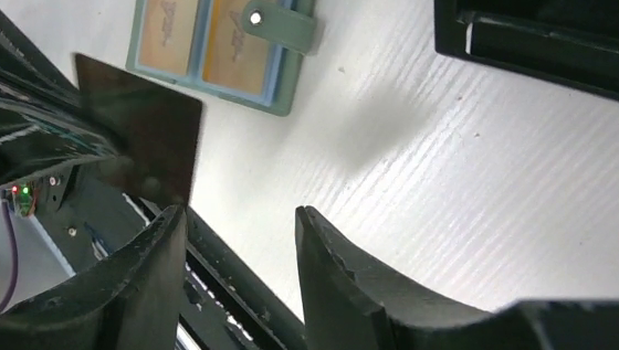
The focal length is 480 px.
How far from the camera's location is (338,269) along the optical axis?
0.094 m

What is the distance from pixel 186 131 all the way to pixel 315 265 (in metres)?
0.101

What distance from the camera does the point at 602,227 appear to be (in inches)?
9.16

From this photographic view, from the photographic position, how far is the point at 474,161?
0.257 metres

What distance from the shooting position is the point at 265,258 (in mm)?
331

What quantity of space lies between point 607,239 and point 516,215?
3.7 centimetres

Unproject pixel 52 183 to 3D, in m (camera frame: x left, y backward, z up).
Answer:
(0.252, -0.440, -0.009)

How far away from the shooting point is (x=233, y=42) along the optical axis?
31.5 centimetres

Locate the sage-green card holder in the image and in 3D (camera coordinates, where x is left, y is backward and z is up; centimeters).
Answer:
[226, 16], at (5.7, -31.5, 10.7)

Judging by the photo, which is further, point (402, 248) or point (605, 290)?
point (402, 248)

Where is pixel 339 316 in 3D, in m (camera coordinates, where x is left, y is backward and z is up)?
(-0.004, -0.077, -0.022)

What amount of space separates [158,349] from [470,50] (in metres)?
0.183

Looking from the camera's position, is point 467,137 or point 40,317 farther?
point 467,137

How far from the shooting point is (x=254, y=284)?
1.113 feet

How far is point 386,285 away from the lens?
8.8cm

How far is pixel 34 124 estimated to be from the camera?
19.3cm

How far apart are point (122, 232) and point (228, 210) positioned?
0.125m

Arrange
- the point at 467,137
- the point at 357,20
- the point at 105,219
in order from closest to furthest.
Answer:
the point at 467,137
the point at 357,20
the point at 105,219
